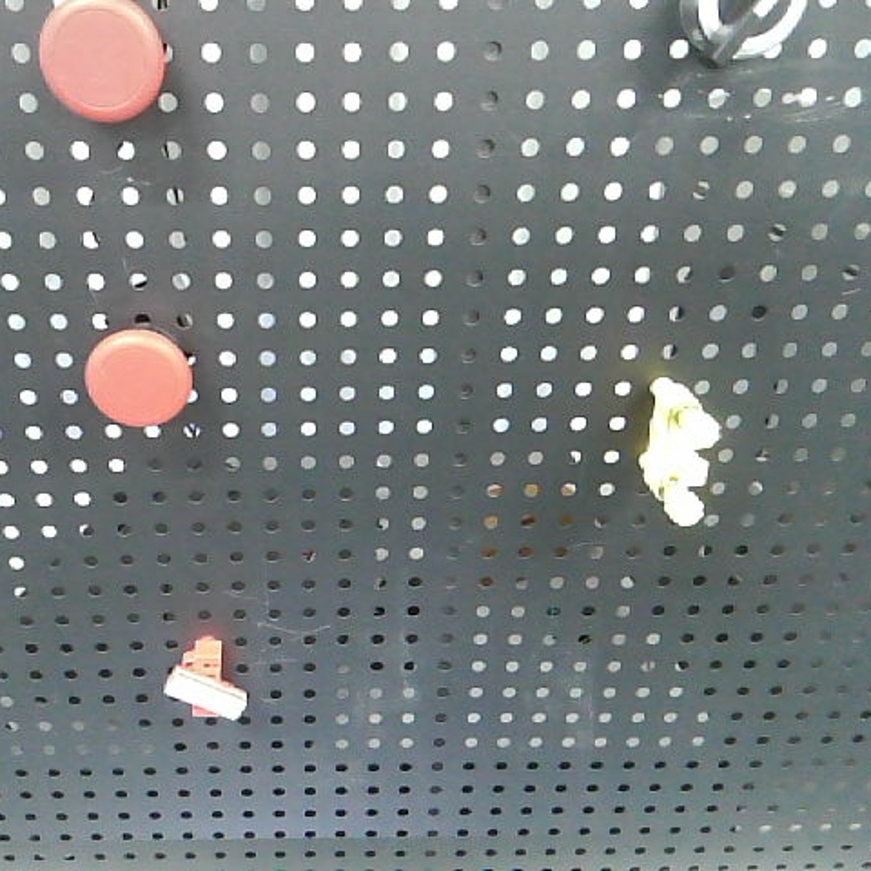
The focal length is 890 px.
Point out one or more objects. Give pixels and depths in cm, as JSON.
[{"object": "black perforated pegboard", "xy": [400, 434], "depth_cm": 36.6}, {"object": "small red push button", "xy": [137, 378], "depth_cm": 32.6}, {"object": "large red push button", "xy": [106, 62], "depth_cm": 28.0}]
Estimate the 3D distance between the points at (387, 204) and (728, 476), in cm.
19.0
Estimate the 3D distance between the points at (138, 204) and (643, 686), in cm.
31.8
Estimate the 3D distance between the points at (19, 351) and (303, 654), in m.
0.188
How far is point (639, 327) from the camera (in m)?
0.350
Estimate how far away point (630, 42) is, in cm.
30.3
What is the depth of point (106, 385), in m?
0.326
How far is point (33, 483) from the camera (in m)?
0.370
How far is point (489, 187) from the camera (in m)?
0.322
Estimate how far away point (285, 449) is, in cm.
36.8
